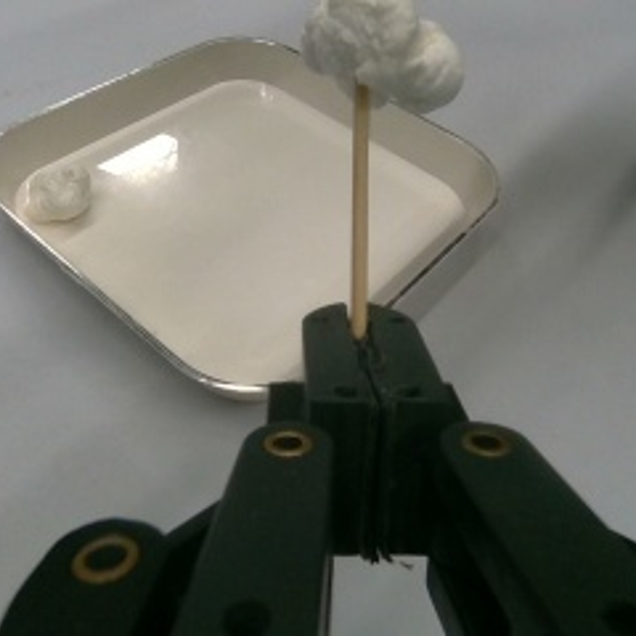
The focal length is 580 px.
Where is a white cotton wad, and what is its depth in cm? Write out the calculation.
Location: (62, 184)
Opposite edges: (30, 194), (88, 194)
Size in the image = 88 - 30 = 58 px
Physical size: about 2.0 cm
Depth = focal length * physical size / size in the image = 580 * 2.0 / 58 = 20.0 cm
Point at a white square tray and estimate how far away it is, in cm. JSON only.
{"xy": [205, 245], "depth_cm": 20.5}
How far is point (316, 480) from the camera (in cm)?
6.5
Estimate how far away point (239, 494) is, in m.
0.063
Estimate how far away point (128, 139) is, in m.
0.237
